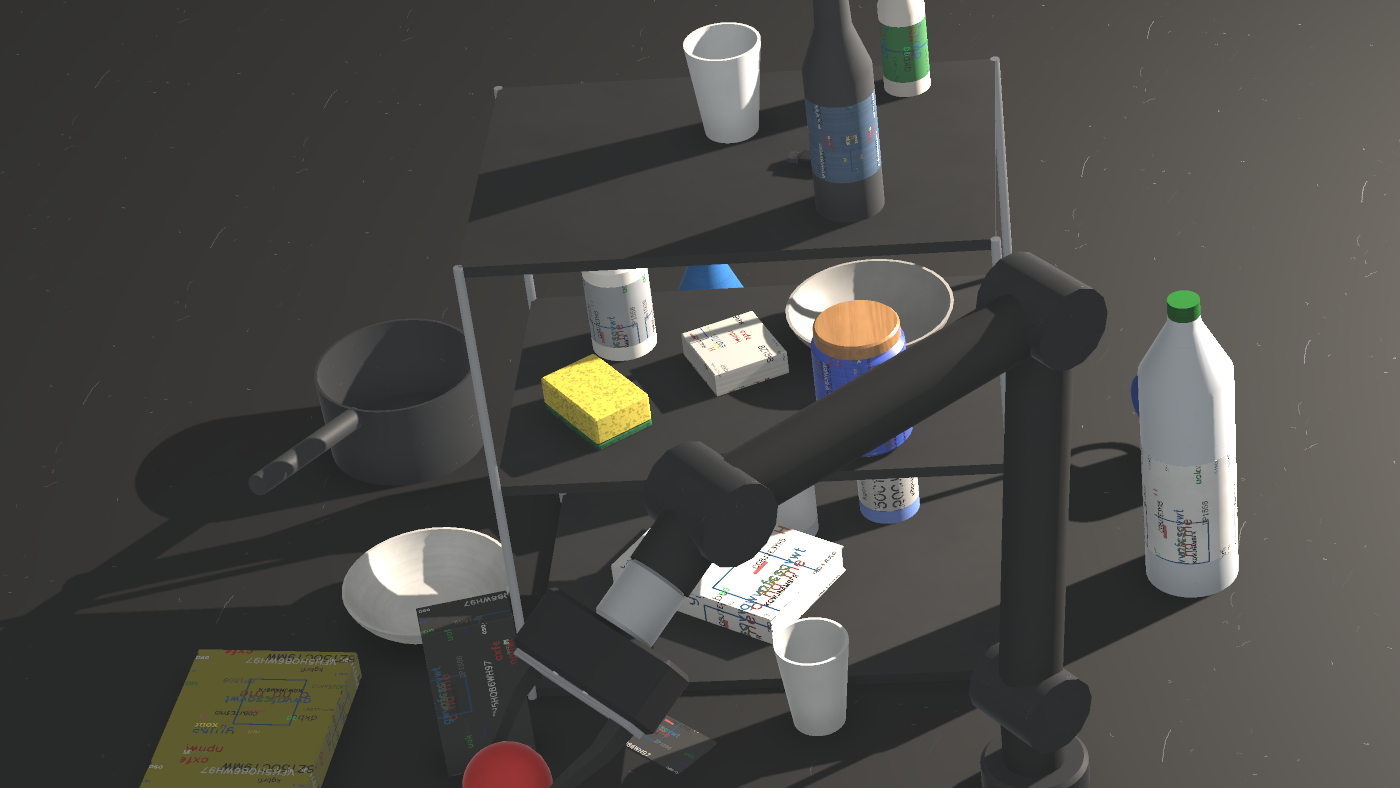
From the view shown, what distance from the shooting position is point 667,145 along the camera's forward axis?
123.87 inches

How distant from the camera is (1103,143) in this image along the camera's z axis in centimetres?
399.7

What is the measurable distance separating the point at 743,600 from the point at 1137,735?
15.91 inches

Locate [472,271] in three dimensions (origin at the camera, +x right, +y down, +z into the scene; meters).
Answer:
(-0.197, -0.106, 3.016)

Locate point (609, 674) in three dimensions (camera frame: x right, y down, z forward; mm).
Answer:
(-70, 216, 2685)

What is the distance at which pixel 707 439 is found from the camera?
317.5cm

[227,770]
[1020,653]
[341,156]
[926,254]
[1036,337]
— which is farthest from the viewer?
[341,156]

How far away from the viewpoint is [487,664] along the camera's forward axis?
10.318 ft

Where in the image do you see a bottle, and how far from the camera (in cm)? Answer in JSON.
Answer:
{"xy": [1188, 456], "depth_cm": 321.3}

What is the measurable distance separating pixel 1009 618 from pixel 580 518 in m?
0.640

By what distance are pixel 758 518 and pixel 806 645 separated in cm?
50.7

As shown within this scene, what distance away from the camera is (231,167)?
4163 mm

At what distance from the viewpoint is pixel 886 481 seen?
3405mm

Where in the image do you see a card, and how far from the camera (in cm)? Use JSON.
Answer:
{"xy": [672, 745], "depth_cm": 321.1}

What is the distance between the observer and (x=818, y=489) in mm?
3493

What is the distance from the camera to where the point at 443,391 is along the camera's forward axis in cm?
371.4

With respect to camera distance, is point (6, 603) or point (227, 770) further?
point (6, 603)

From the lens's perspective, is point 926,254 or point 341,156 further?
point 341,156

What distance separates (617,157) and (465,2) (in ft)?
4.439
